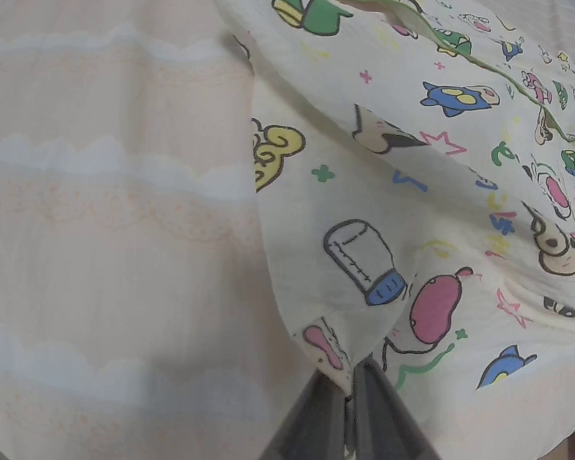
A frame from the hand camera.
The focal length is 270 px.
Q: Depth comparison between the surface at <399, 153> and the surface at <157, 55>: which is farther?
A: surface at <157, 55>
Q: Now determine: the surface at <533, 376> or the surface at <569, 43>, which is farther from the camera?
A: surface at <569, 43>
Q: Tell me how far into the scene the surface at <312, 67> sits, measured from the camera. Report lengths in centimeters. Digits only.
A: 10.5
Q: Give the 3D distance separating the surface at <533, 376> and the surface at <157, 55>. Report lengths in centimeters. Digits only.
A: 25.3
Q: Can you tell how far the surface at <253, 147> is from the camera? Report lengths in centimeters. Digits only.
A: 10.8
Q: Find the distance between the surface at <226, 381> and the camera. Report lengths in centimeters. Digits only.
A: 8.2
